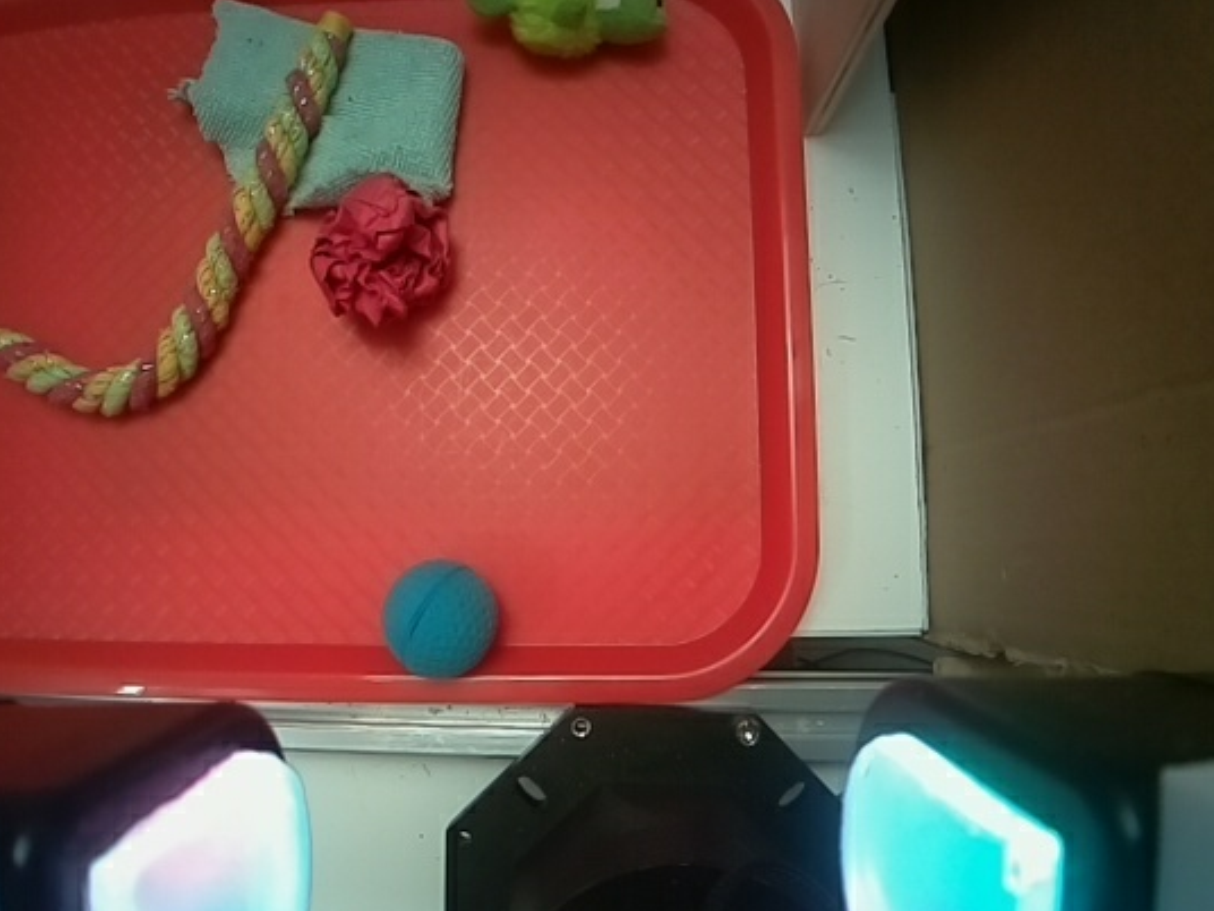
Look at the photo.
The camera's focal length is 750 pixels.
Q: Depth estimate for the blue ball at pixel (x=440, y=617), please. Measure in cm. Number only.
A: 26.3
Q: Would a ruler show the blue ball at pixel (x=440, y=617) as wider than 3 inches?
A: no
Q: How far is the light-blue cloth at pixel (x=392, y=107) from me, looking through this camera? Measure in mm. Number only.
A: 300
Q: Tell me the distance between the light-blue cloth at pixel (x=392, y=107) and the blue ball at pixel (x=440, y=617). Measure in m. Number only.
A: 0.205
